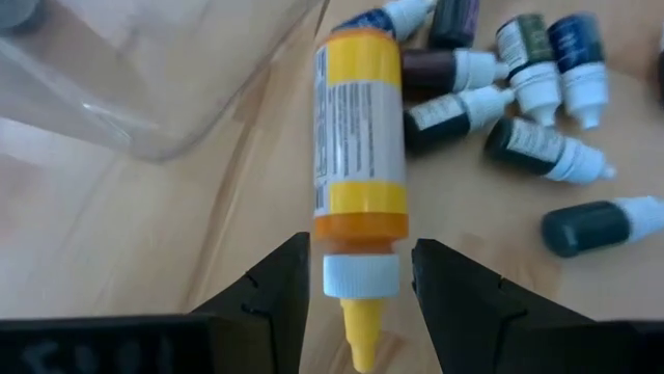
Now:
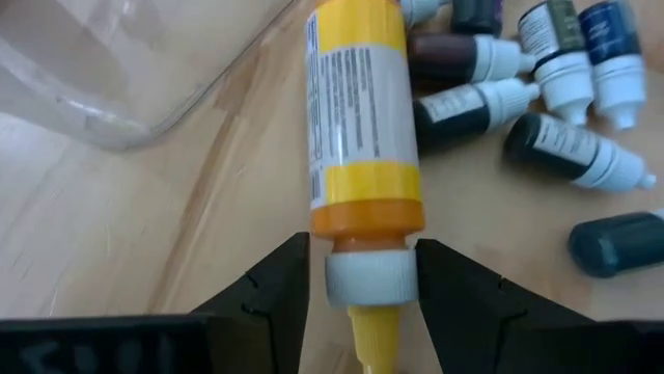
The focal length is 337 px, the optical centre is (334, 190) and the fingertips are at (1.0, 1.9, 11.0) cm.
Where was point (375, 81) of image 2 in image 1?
[373, 112]
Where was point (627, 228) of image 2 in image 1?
[587, 215]
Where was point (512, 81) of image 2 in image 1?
[488, 89]
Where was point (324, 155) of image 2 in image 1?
[328, 172]
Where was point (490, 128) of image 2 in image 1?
[471, 131]
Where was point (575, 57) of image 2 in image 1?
[543, 67]
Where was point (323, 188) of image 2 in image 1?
[326, 200]
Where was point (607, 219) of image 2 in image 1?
[572, 208]
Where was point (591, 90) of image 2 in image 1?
[559, 96]
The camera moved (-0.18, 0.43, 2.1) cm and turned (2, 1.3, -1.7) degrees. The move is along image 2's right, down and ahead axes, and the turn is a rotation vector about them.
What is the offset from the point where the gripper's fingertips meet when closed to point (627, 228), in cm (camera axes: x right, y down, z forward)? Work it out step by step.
Same point in image 1: (587, 215)
Lens distortion: small
With the camera's turn undone = (587, 215) rotated by (-2, -1.3, 1.7) degrees = (575, 234)
Disparity in x = 575 - 627 = -52 px
Pixels from centre = 575 - 334 = 241 px
Depth = (focal length × move right - pixels from centre × move ahead) / disparity = (337 × (-0.18) - 241 × 2.1) / (-52) = (-60.66 - 506.1) / (-52) = -566.76 / (-52) = 10.9 cm
Right of the camera = (x - centre x) × depth / focal length = (627 - 334) × 10.9 / 337 = 9.5 cm
Down from the camera = (y - centre y) × depth / focal length = (228 - 190) × 10.9 / 337 = 1.2 cm
From the fingertips = (right, down, depth) - fingertips = (9.5, 1.2, 10.9) - (1.0, 1.9, 11.0) = (8.5, -0.7, -0.1) cm
Between the fingers? no
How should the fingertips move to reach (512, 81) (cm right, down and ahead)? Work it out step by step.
Same point in image 1: (488, 89)
Lens distortion: small
With the camera's turn undone = (488, 89) rotated by (-2, -1.3, 1.7) degrees = (480, 107)
Disparity in x = 480 - 512 = -32 px
Pixels from centre = 480 - 334 = 146 px
Depth = (focal length × move right - pixels from centre × move ahead) / disparity = (337 × (-0.18) - 146 × 2.1) / (-32) = (-60.66 - 306.6) / (-32) = -367.26 / (-32) = 11.5 cm
Right of the camera = (x - centre x) × depth / focal length = (512 - 334) × 11.5 / 337 = 6.1 cm
Down from the camera = (y - centre y) × depth / focal length = (81 - 190) × 11.5 / 337 = -3.7 cm
From the fingertips = (right, down, depth) - fingertips = (6.1, -3.7, 11.5) - (1.0, 1.9, 11.0) = (5.1, -5.6, 0.5) cm
Between the fingers? no
